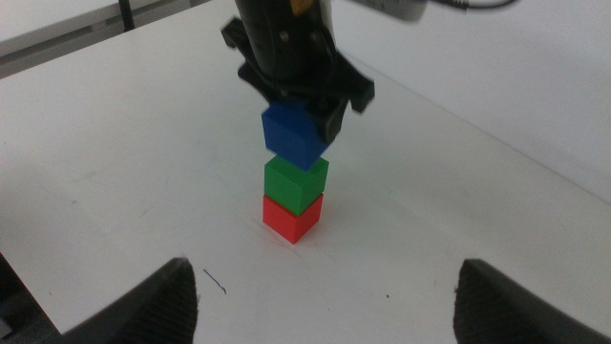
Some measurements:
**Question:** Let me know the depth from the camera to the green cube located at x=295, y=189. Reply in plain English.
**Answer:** About 44.6 cm.

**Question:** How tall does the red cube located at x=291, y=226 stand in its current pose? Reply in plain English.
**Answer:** Its top is 4.4 cm up.

